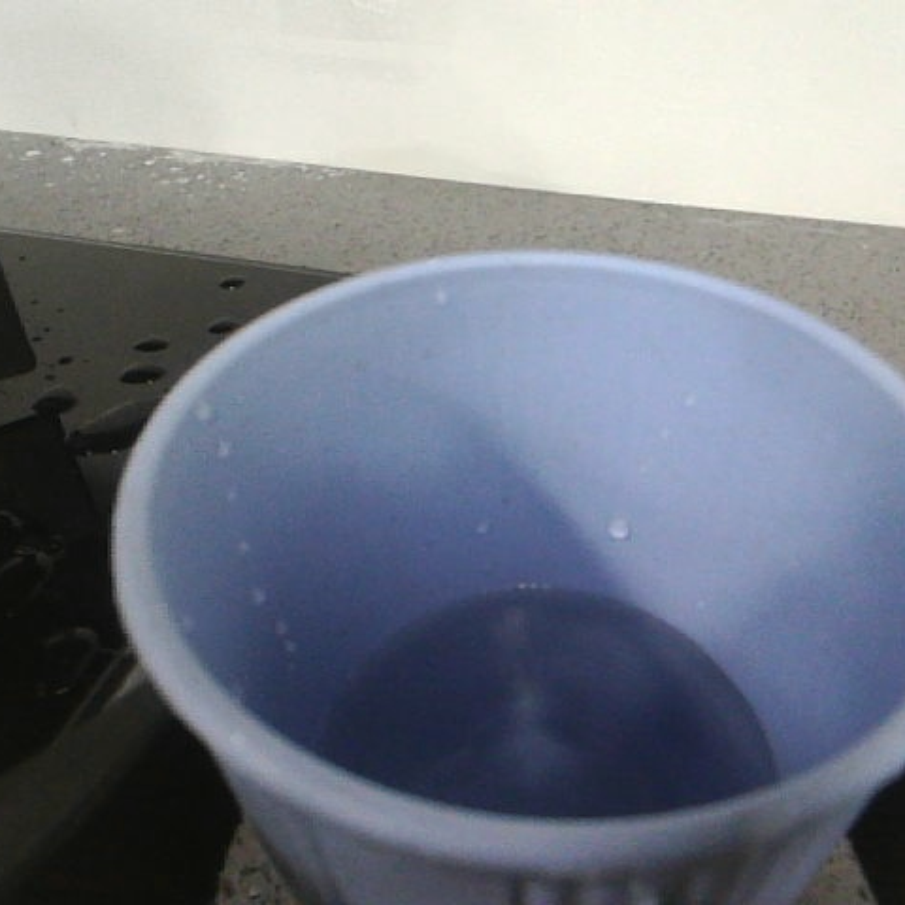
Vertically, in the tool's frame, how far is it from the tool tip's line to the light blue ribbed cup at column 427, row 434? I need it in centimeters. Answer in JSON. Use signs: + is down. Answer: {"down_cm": -2.9}
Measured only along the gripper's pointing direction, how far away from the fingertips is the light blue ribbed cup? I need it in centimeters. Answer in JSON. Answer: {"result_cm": 1.3}
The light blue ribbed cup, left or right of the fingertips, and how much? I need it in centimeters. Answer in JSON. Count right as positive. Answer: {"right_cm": -1.7}
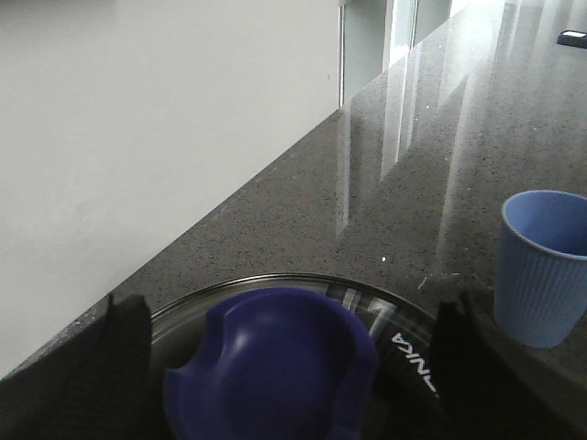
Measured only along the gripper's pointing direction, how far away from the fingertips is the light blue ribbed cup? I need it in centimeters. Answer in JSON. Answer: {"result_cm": 17.6}
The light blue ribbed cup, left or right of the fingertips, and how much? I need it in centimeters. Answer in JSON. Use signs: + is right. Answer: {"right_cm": 17.4}
